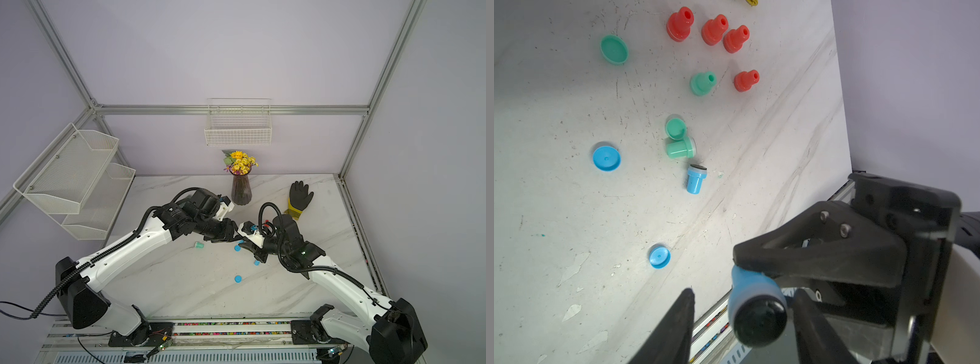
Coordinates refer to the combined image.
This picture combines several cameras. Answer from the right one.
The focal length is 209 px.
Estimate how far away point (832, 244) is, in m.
0.108
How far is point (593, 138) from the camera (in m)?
0.227
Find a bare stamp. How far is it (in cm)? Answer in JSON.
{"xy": [751, 288], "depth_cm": 9.3}
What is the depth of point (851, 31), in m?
0.513
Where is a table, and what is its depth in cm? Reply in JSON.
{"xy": [536, 209], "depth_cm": 20.4}
